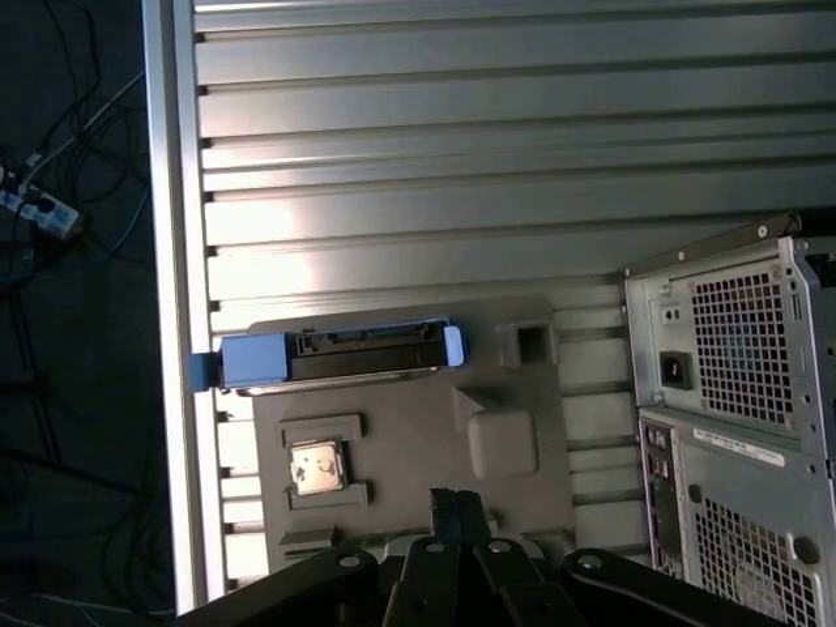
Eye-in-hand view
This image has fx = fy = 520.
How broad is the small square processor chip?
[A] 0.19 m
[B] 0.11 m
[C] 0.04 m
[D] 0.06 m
[C] 0.04 m
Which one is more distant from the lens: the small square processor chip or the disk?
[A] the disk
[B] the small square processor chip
[B] the small square processor chip
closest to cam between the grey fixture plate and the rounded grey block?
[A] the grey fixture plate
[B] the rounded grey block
[B] the rounded grey block
